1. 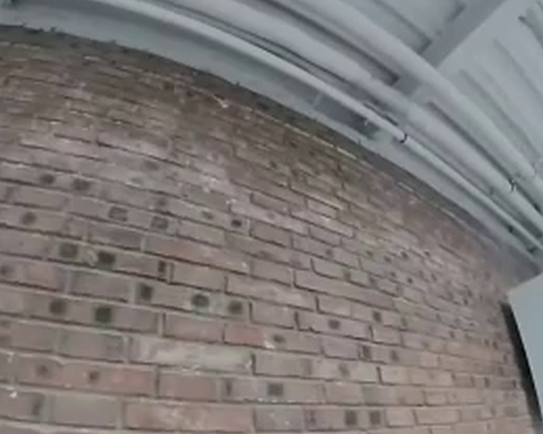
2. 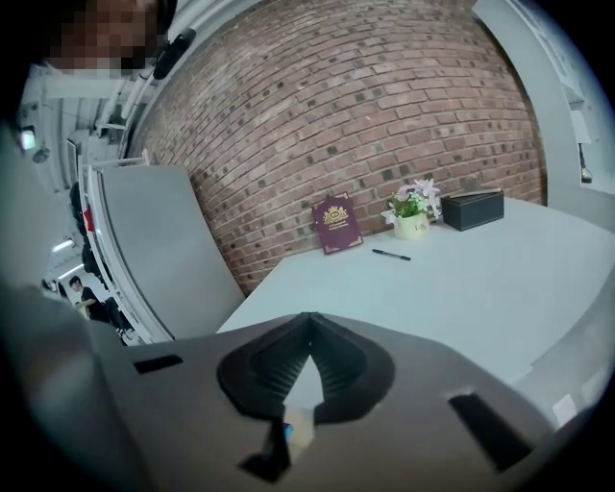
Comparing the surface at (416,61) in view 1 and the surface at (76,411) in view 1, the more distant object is the surface at (416,61) in view 1.
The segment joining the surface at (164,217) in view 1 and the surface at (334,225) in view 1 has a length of 0.523 m.
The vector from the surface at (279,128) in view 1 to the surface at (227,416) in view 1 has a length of 1.016 m.
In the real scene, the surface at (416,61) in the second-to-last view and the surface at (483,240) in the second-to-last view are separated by 1.134 m, point to point.
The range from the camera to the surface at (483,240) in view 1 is 1.694 m.
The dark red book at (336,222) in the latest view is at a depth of 0.560 m.
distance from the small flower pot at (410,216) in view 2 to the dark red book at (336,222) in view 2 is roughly 0.266 m
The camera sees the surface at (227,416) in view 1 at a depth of 0.493 m.
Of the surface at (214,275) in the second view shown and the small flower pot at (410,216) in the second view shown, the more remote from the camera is the surface at (214,275) in the second view shown.
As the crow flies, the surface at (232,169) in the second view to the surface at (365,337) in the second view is 0.869 m.
